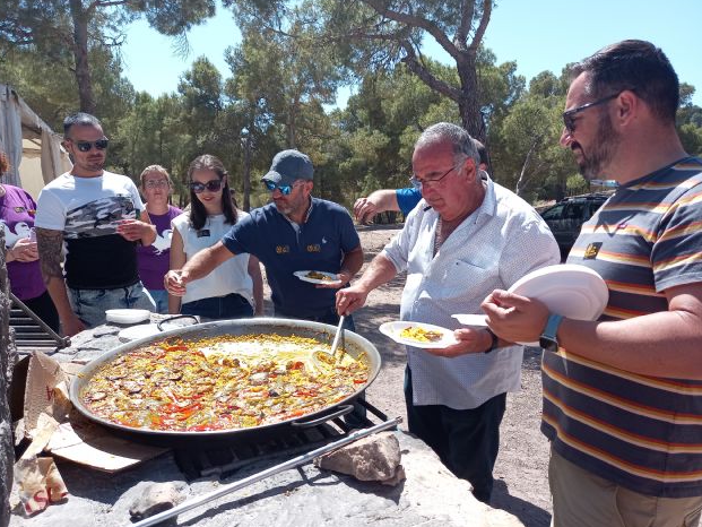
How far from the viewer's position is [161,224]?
4.59 meters

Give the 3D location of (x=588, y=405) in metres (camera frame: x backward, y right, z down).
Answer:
(-1.53, 0.72, 0.43)

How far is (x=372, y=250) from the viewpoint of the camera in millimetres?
14274

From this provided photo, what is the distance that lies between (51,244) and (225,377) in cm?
179

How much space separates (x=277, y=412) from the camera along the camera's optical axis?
170cm

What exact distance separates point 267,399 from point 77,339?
1476mm

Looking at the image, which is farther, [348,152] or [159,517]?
[348,152]

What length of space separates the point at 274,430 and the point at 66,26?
392 inches

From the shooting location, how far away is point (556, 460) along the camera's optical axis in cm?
169

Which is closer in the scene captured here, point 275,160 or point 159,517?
point 159,517

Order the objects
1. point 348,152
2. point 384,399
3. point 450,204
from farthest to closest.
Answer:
point 348,152, point 384,399, point 450,204

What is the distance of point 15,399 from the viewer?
1.75 meters

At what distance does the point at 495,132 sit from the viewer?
20.2 metres

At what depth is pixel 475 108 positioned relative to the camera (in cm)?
862

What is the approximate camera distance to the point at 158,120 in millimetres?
24031

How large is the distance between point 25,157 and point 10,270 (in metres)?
9.62

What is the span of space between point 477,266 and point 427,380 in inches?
23.9

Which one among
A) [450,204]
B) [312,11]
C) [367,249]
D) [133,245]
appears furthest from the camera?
[367,249]

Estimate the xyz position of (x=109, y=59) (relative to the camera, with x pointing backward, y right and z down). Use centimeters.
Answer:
(-1028, -495, -417)

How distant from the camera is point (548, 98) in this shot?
2331 cm

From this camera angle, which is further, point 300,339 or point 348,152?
point 348,152

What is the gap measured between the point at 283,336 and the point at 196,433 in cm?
104

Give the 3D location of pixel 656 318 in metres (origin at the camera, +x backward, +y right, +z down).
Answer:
(-1.17, 0.71, 0.13)
